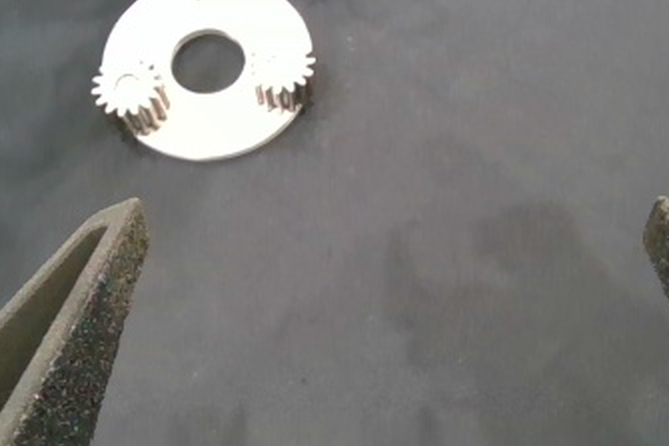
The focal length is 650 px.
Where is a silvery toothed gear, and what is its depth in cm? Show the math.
Location: (200, 127)
Edges: (110, 33), (305, 100)
Size in pixels = sqrt((305 - 110)**2 + (100 - 33)**2) = 206 px
Physical size ~ 13.9 cm
Depth = focal length * physical size / size in pixels = 650 * 13.9 / 206 = 43.9 cm
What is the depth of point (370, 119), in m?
0.423
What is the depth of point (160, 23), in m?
0.434
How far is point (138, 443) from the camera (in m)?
0.362
